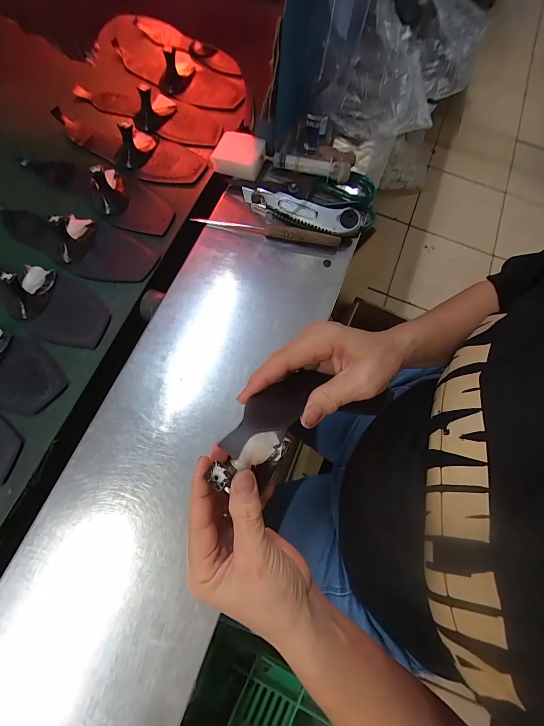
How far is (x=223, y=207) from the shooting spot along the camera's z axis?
0.440m

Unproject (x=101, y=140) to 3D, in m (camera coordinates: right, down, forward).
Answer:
(-0.262, -0.341, 0.496)

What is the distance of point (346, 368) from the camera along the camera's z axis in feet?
0.850

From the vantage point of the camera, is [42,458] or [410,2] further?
[410,2]

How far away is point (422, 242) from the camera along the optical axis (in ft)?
5.097

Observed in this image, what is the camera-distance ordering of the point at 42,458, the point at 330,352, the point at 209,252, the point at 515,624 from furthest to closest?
the point at 209,252 → the point at 42,458 → the point at 330,352 → the point at 515,624

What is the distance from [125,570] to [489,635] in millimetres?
286

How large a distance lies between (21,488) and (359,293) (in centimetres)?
126.6

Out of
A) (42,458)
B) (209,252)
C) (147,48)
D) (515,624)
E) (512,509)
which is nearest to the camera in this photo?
(515,624)

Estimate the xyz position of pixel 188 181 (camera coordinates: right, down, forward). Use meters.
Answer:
(-0.121, -0.264, 0.469)

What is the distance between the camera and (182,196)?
461mm

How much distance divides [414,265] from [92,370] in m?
1.482

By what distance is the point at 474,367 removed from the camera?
0.798 ft

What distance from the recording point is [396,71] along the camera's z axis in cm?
44.4

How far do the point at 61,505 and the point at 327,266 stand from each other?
0.404m

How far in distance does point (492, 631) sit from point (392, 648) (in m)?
0.241

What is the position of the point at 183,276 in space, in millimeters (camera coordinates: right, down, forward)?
(-112, -109, 408)

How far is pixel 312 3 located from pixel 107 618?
613 millimetres

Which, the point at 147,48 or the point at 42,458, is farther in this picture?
the point at 147,48

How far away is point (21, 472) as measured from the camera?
340mm

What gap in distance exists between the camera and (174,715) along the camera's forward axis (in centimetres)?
26.8

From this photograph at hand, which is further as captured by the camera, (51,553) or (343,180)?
(343,180)

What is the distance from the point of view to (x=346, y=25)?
39.1cm
